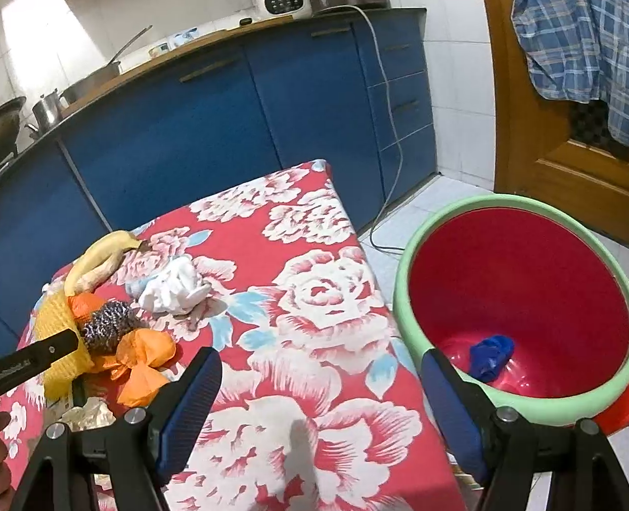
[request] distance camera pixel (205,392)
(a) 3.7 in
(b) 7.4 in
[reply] (a) 3.7 in
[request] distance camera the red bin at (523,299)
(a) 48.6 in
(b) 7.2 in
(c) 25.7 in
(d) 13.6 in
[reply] (d) 13.6 in
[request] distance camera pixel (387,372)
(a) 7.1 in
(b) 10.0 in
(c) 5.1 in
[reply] (a) 7.1 in
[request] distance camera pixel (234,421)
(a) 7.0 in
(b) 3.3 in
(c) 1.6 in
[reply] (a) 7.0 in
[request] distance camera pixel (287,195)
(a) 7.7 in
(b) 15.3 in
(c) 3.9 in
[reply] (b) 15.3 in
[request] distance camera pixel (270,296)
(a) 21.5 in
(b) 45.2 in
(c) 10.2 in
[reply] (c) 10.2 in
